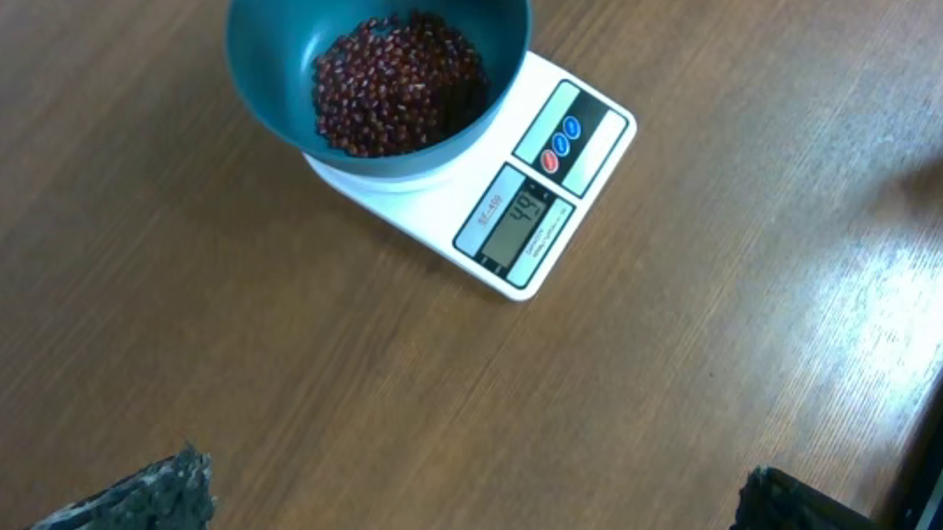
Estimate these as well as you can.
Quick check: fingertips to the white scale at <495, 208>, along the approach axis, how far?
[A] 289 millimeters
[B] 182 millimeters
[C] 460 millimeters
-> A
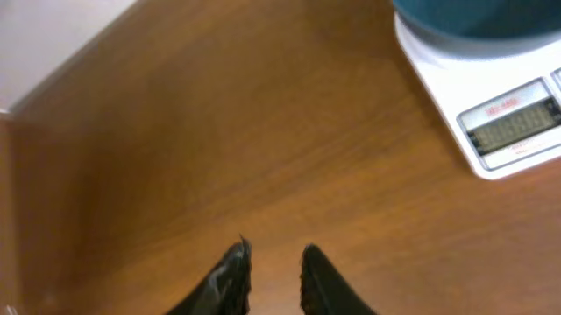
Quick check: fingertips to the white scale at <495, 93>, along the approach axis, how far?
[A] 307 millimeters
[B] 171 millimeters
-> B
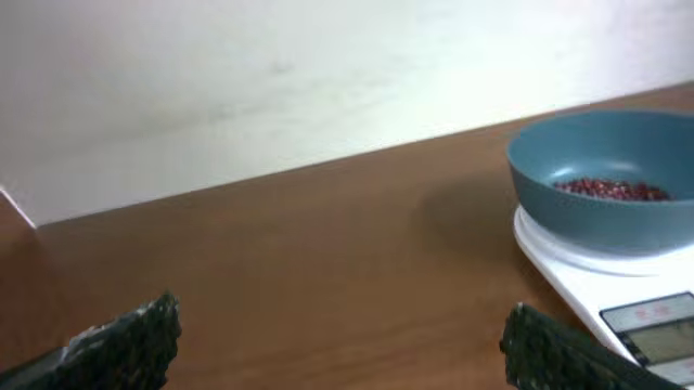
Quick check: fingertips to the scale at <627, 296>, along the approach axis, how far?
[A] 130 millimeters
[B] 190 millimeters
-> A
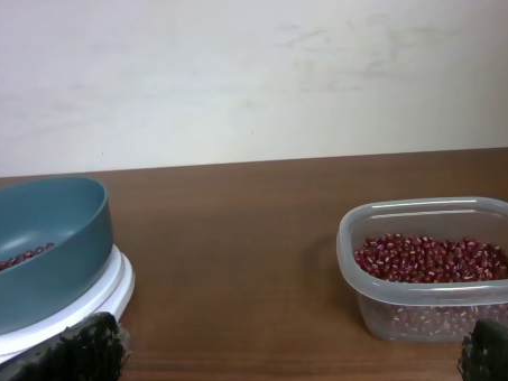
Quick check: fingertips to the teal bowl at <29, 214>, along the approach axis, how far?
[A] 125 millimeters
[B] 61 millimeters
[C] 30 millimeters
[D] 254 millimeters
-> D
